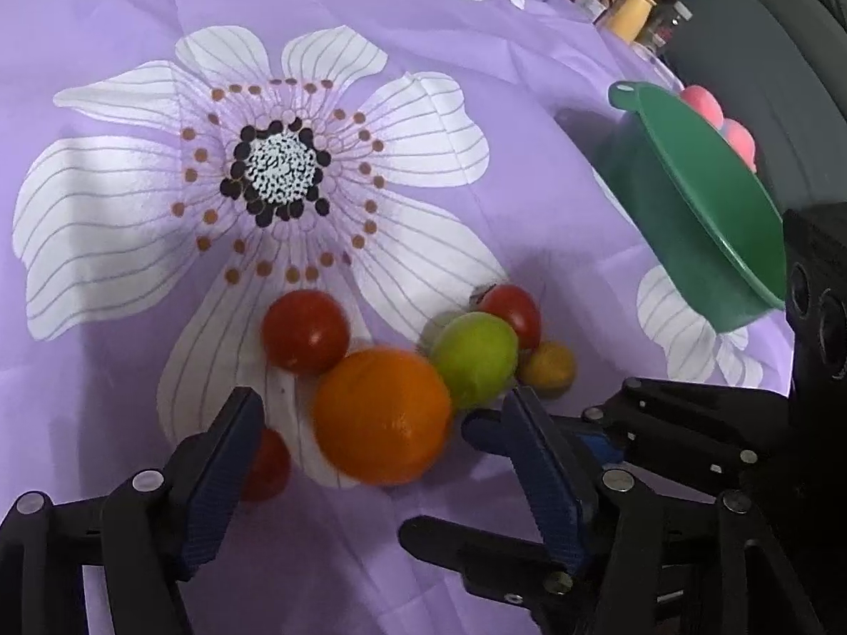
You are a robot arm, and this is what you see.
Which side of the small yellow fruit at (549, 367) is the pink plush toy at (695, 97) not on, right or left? left
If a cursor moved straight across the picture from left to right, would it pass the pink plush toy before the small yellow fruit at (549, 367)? no
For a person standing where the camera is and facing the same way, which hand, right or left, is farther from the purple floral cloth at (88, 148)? right
